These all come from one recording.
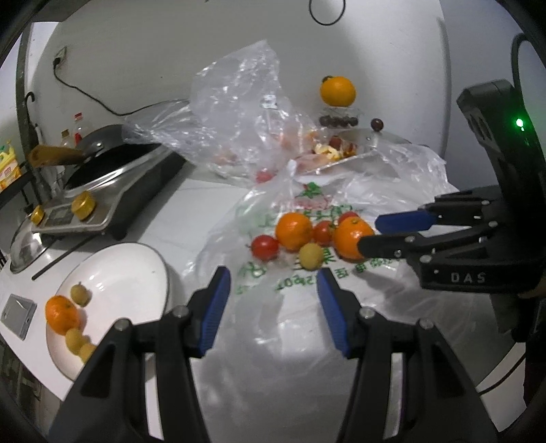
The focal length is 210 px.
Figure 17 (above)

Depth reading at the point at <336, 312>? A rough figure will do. 0.08 metres
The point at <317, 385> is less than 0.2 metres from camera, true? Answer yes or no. yes
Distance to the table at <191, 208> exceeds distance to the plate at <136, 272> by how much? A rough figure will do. 0.13 metres
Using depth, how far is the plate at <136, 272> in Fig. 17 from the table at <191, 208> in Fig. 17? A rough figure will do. 0.16 metres
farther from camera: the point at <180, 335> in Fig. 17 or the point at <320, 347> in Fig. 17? the point at <320, 347> in Fig. 17
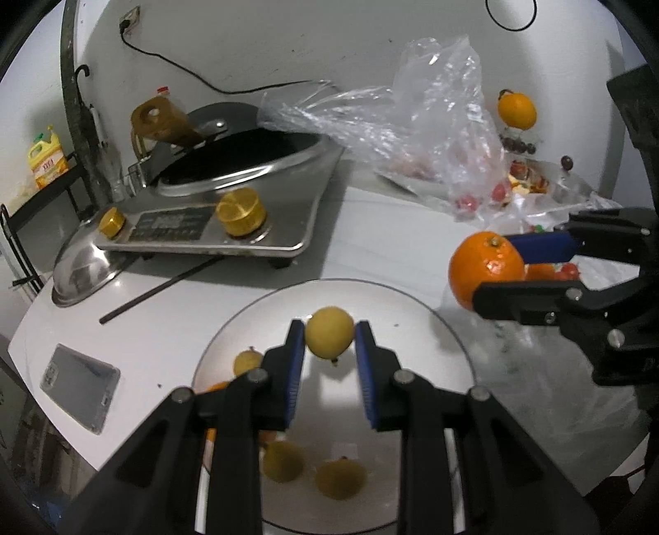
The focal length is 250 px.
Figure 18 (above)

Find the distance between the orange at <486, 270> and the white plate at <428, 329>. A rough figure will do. 0.08 metres
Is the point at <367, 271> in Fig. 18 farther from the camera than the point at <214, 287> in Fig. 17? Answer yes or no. yes
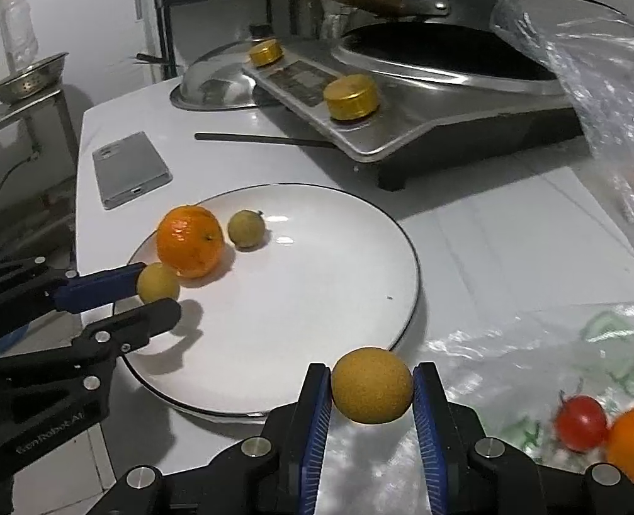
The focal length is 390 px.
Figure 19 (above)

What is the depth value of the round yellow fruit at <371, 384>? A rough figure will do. 0.11 metres
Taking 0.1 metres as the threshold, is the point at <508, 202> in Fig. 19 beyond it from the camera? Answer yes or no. yes
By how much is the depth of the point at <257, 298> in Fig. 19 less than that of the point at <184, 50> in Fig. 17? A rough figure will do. 0.21 metres
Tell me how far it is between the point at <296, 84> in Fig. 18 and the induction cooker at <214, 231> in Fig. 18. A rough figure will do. 0.36 metres
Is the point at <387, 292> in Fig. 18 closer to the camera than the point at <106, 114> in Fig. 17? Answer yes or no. yes
